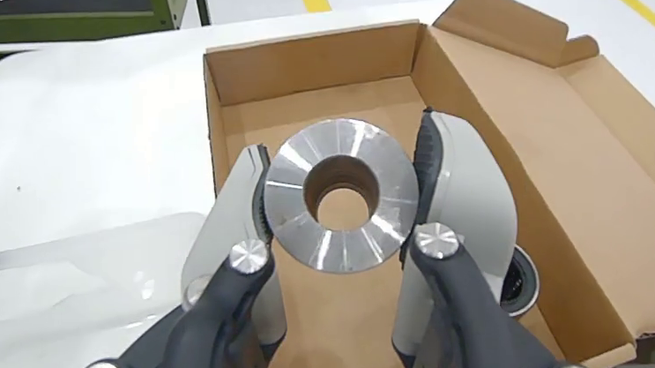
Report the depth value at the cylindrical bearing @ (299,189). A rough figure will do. 11 cm
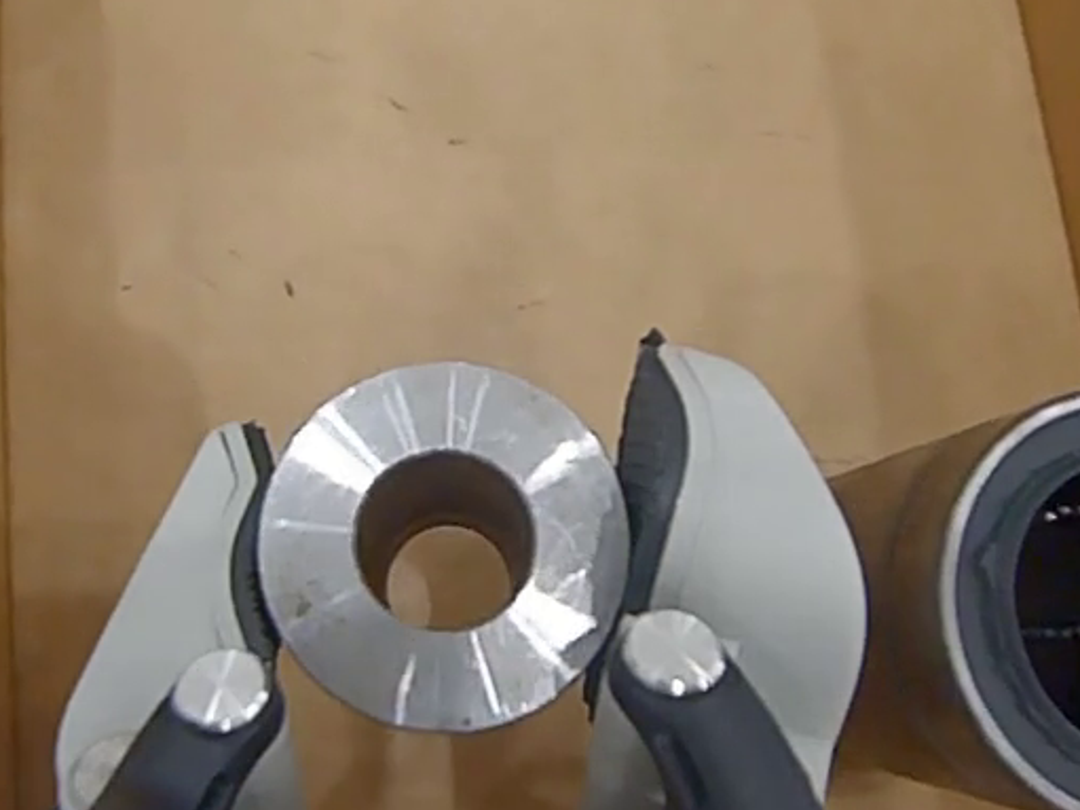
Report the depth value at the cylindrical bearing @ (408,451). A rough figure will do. 11 cm
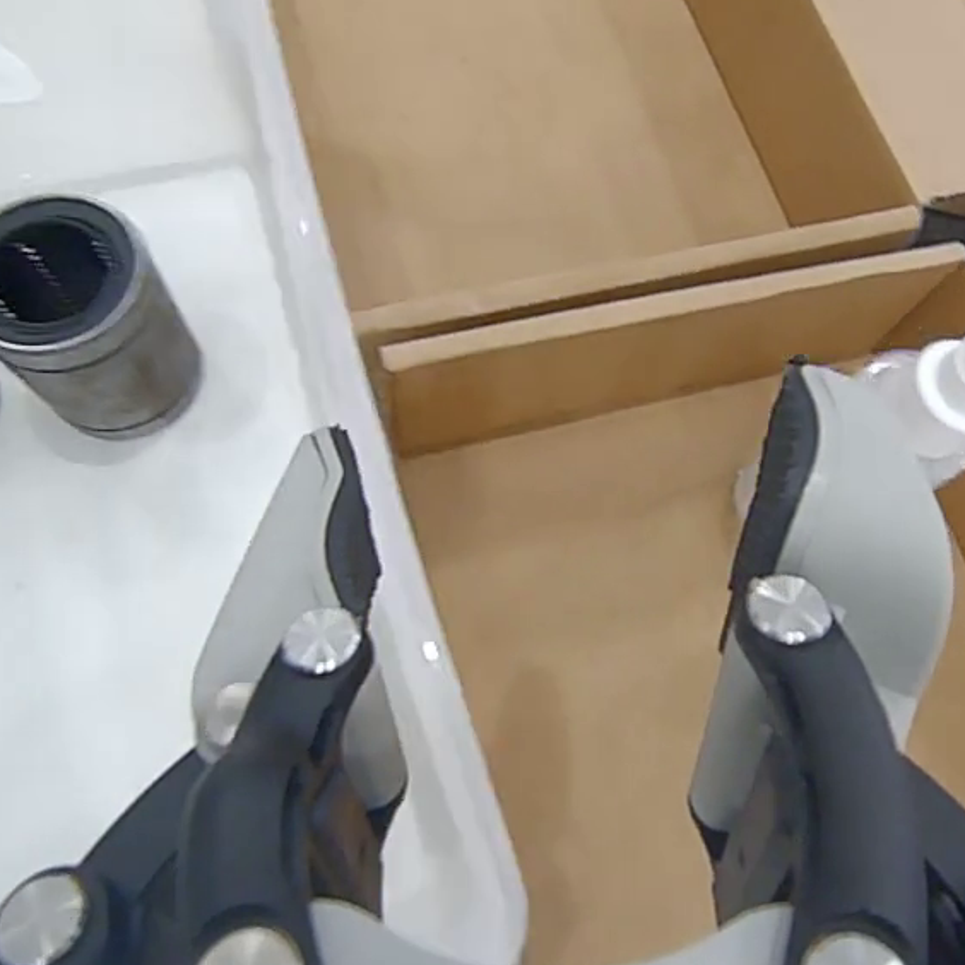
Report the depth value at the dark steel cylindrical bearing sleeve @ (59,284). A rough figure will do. 26 cm
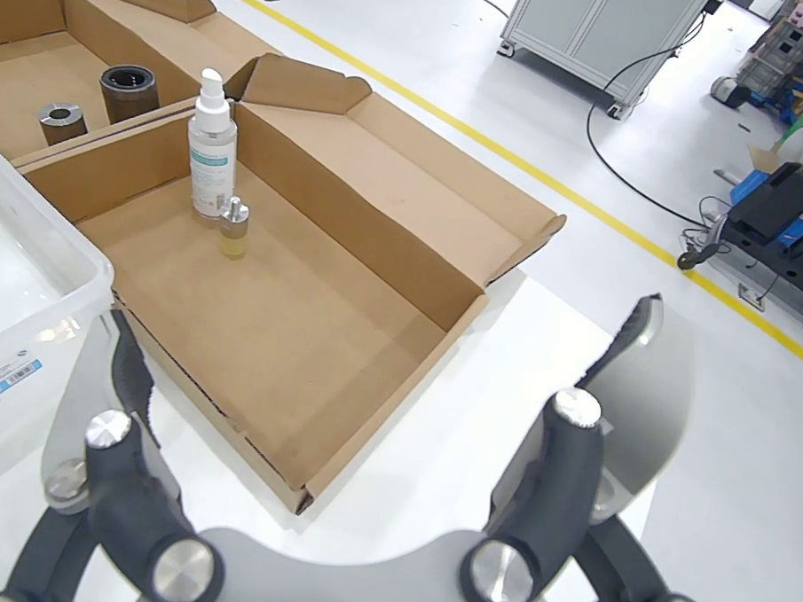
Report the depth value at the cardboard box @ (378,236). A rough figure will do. 41 cm
